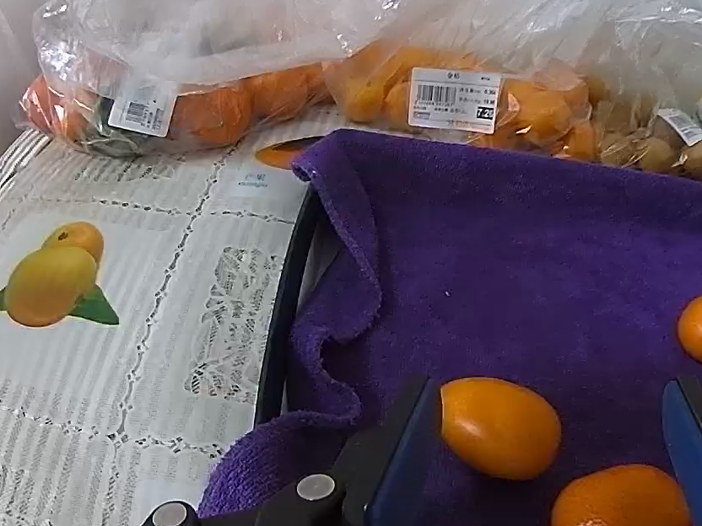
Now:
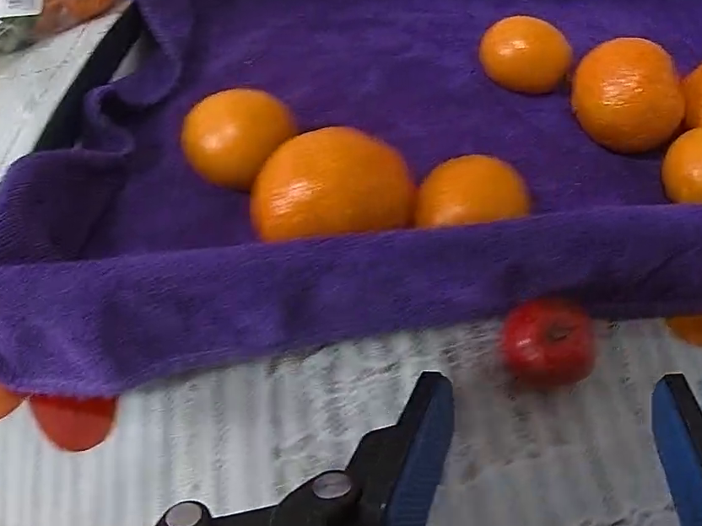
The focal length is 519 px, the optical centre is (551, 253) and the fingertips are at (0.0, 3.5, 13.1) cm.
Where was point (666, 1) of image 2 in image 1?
out of view
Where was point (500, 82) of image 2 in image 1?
[693, 354]
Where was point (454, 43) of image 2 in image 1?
[639, 296]
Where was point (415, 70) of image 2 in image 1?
[614, 330]
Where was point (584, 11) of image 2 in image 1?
out of view
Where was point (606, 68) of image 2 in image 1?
out of view
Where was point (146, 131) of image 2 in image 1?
[356, 372]
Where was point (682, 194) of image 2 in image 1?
out of view
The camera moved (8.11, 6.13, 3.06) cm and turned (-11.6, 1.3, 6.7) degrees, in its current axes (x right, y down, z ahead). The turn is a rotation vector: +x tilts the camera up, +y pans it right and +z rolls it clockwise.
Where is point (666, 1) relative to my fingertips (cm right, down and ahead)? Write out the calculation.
In image 1: out of view, so can't triangulate
Estimated depth: about 28.0 cm
Right of the camera: about 6.9 cm
Down from the camera: about -15.2 cm
Offset = (right, down, depth) - fingertips = (6.9, -15.2, 28.0) - (0.0, 3.5, 13.1) = (6.9, -18.7, 14.9) cm
Between the fingers? no
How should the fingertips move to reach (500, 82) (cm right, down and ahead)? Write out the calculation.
In image 1: (693, 354)
Lens distortion: small
Without the rotation = (693, 354) rotated by (11.6, -1.3, -6.7) degrees = (683, 232)
Parallax in x = 683 - 500 = 183 px
Pixels from centre = 683 - 551 = 132 px
Depth = (focal length * move right - pixels from centre * move ahead) / parallax = (519 * 8.11 - 132 * 3.06) / 183 = (4209.09 - 403.92) / 183 = 3805.17 / 183 = 20.8 cm
Right of the camera: about -2.1 cm
Down from the camera: about -7.2 cm
Offset = (right, down, depth) - fingertips = (-2.1, -7.2, 20.8) - (0.0, 3.5, 13.1) = (-2.1, -10.7, 7.7) cm
Between the fingers? no
